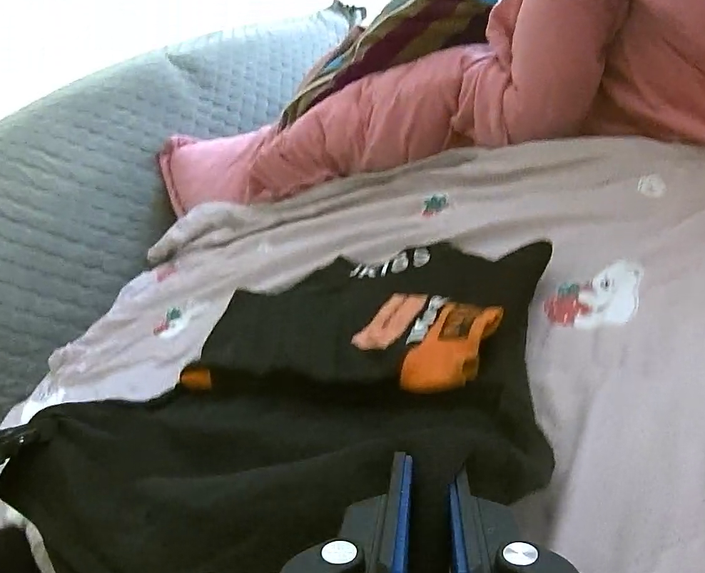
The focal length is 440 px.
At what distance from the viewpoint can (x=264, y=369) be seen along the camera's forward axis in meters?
0.370

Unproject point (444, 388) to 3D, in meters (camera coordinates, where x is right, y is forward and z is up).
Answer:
(0.062, 0.286, -0.069)

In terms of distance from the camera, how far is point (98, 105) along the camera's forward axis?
95.2 cm

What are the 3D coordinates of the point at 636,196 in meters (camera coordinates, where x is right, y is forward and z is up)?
(0.316, 0.421, 0.117)

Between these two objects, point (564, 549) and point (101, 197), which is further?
point (101, 197)

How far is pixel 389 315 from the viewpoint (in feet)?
1.295

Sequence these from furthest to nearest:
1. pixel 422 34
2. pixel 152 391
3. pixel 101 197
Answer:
pixel 101 197 > pixel 422 34 > pixel 152 391

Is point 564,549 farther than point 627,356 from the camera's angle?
No

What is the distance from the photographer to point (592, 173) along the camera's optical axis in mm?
495

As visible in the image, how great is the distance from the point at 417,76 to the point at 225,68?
88.8cm

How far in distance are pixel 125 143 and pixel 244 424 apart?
3.232 feet

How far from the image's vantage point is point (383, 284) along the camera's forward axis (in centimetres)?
46.2

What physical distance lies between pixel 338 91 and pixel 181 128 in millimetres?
582

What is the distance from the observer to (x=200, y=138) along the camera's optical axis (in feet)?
3.869

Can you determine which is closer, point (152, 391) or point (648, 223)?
point (648, 223)

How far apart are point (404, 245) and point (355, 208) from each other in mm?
188

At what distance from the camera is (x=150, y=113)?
1065 millimetres

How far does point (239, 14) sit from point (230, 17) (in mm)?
54

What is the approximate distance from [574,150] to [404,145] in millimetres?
273

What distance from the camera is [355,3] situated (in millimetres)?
1893

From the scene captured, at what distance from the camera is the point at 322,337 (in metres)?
0.398

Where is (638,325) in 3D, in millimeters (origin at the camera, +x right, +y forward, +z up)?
(209, 273, -22)

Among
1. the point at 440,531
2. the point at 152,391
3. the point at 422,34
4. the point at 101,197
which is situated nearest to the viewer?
the point at 440,531
